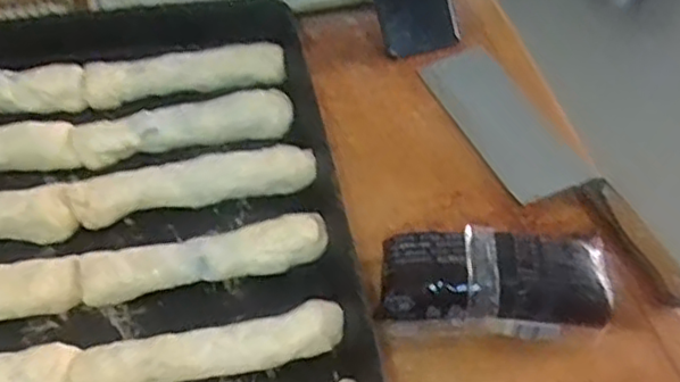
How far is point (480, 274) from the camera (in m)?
0.500
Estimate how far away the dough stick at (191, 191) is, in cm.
56.5
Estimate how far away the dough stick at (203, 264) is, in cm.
53.6
